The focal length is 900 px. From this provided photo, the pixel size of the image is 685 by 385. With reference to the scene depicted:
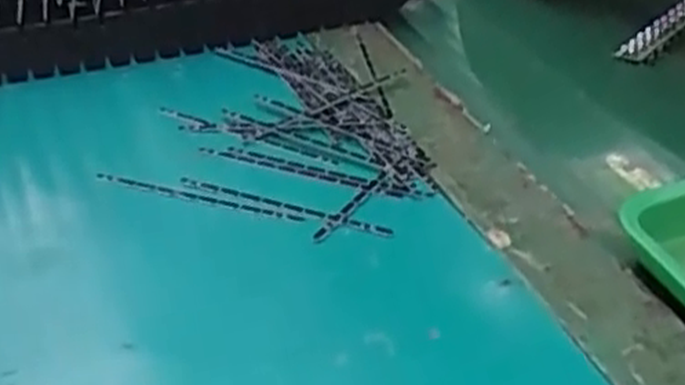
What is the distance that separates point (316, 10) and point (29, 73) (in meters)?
0.18

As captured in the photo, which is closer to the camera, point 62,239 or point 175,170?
point 62,239

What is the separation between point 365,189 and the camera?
17.56 inches

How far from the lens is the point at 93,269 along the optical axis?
391 mm

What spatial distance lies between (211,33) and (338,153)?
5.07 inches

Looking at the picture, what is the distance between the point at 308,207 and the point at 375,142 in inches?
2.39

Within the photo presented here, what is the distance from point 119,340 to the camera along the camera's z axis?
0.36m

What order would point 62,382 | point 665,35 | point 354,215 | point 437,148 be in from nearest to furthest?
point 62,382 → point 354,215 → point 437,148 → point 665,35

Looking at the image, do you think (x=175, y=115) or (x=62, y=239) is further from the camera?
(x=175, y=115)

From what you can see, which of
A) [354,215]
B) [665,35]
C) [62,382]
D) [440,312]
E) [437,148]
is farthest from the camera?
[665,35]

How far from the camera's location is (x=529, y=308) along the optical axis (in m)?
0.38

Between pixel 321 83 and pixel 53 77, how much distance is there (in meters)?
0.16

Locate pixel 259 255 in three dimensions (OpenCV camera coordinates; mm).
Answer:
(-37, 28, 401)

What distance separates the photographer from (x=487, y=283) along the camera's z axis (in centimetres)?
39.1

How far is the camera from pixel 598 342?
0.37 meters

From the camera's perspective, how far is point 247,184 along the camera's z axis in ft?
1.46

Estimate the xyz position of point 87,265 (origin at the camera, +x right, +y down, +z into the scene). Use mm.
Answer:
(-113, 32, 393)

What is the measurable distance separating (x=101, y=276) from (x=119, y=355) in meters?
0.05

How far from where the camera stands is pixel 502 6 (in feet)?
2.08

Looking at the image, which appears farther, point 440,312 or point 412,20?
point 412,20

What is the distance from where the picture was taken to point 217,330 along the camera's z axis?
14.29 inches

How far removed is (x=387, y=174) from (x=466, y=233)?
5.7cm

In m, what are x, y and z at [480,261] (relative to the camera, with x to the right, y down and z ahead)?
(0.060, 0.030, 0.402)
